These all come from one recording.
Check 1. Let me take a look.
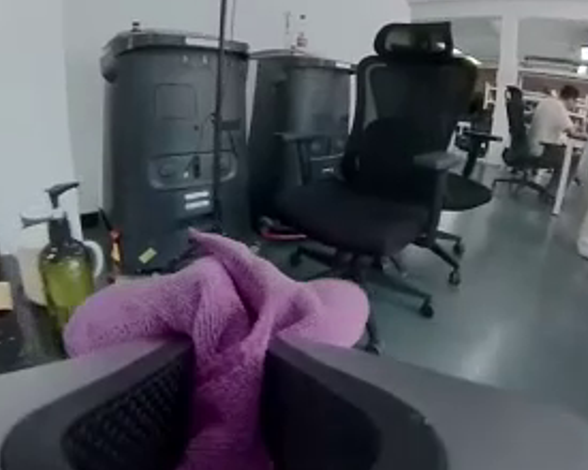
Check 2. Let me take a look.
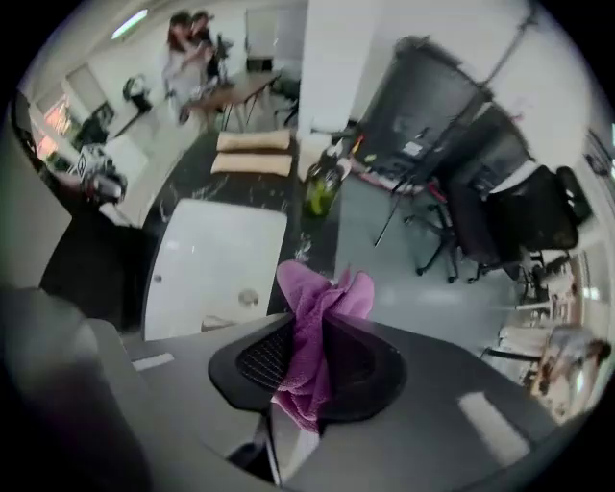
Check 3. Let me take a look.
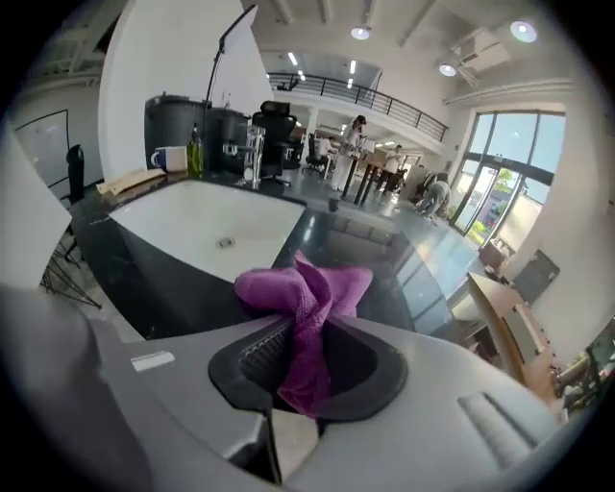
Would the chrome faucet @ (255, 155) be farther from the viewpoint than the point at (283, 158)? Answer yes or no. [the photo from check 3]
no
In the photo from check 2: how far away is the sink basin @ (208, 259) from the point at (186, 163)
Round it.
Approximately 31 cm.
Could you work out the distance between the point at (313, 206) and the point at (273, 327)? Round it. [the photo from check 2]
Approximately 23 cm.
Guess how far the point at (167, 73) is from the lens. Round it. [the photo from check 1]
It's 95 cm away.
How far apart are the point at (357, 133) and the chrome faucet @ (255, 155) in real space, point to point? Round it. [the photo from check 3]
Around 263 cm, point to point.
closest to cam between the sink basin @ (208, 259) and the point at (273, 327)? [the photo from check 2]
The point at (273, 327) is closest.
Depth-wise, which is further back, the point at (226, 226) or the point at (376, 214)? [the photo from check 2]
The point at (376, 214) is deeper.
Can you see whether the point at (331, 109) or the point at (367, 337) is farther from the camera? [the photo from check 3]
Probably the point at (331, 109).
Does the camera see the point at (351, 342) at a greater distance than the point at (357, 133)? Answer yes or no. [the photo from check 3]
no
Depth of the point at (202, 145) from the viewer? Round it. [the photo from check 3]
Estimated at 40 cm.
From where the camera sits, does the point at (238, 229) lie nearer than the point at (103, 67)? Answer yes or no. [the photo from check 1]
no
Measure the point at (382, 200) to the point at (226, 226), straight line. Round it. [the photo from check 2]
That's roughly 111 cm.
